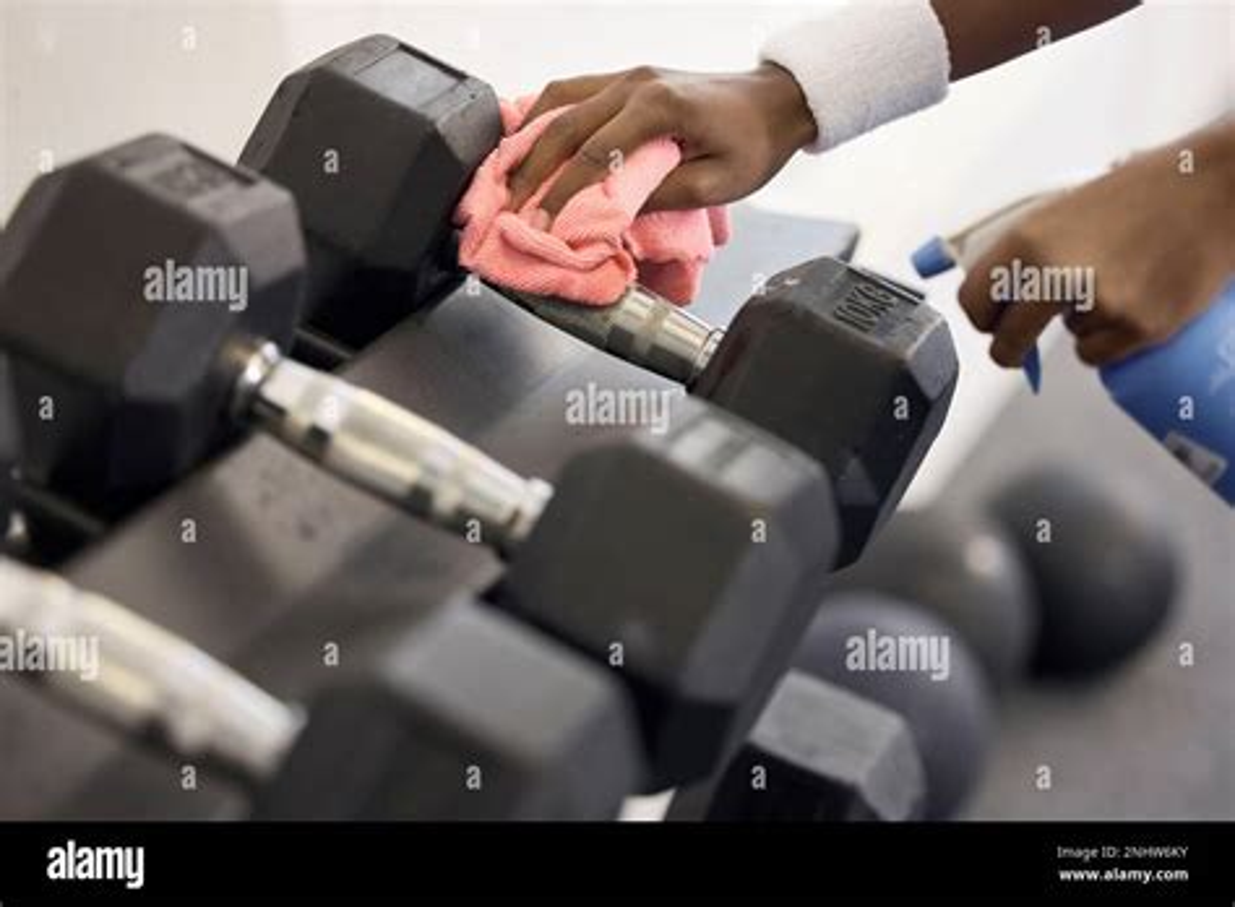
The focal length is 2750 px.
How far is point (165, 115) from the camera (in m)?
1.399
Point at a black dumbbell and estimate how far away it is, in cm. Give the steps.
Location: (756, 366)
Edge pixels: (261, 121), (934, 433)
Apparent size = √((934 - 261)² + (433 - 121)²) = 742 px
Physical size ≈ 30.8 cm
Distance = focal length × physical size / apparent size = 2750 × 30.8 / 742 = 114.2 cm
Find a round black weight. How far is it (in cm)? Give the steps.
Location: (910, 684)
Edge pixels: (835, 595), (980, 772)
Apparent size = √((980 - 835)² + (772 - 595)²) = 229 px
Physical size ≈ 14.8 cm
Distance = focal length × physical size / apparent size = 2750 × 14.8 / 229 = 177.7 cm
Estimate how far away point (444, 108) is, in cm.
115.7
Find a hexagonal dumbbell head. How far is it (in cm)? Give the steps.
Location: (465, 733)
Edge pixels: (287, 757), (631, 715)
Apparent size = √((631 - 287)² + (757 - 715)²) = 347 px
Physical size ≈ 11.0 cm
Distance = focal length × physical size / apparent size = 2750 × 11.0 / 347 = 87.2 cm
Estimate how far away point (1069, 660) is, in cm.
215.2
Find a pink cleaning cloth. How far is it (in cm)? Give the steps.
Location: (584, 225)
Edge pixels: (459, 204), (723, 243)
Apparent size = √((723 - 459)² + (243 - 204)²) = 267 px
Physical size ≈ 11.1 cm
Distance = focal length × physical size / apparent size = 2750 × 11.1 / 267 = 114.3 cm
